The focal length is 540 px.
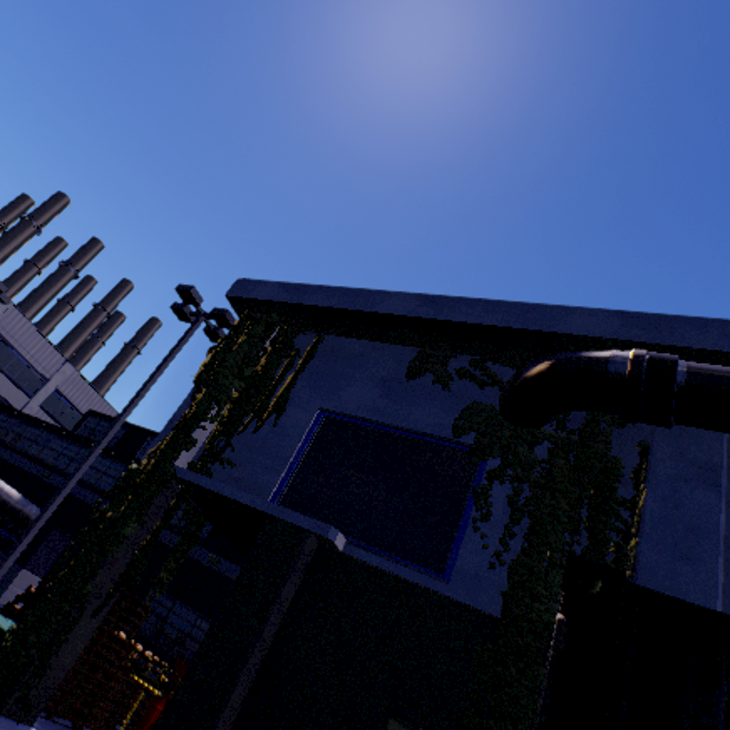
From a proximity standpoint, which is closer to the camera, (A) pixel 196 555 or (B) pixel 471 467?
(B) pixel 471 467

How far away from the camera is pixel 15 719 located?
10.00 meters

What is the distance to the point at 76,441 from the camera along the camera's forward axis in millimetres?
28031

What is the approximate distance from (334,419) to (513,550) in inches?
182

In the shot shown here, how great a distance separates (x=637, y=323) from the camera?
10469mm

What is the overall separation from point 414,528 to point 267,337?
625cm

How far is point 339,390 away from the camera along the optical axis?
12946 mm

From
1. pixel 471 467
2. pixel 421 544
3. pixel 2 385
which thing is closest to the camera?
pixel 421 544

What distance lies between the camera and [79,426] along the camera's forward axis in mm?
33364

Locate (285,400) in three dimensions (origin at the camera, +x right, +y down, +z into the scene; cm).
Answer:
(-200, 83, 1314)

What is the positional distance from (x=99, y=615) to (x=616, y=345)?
11560 mm

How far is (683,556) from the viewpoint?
28.1ft

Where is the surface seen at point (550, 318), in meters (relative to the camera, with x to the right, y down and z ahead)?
(3.59, -0.98, 11.10)

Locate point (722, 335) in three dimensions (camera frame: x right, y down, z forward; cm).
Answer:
(596, -57, 985)

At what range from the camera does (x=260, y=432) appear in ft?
42.0

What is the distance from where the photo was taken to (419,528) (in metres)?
10.5

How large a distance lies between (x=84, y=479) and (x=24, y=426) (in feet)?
25.4

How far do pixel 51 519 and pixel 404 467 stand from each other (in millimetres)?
21468

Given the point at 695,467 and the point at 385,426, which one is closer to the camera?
the point at 695,467

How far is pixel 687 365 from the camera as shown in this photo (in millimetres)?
9030

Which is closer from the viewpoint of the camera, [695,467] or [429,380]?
[695,467]

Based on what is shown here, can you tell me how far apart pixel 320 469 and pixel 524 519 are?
163 inches

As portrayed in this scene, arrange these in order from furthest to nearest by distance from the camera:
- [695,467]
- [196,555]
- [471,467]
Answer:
1. [196,555]
2. [471,467]
3. [695,467]
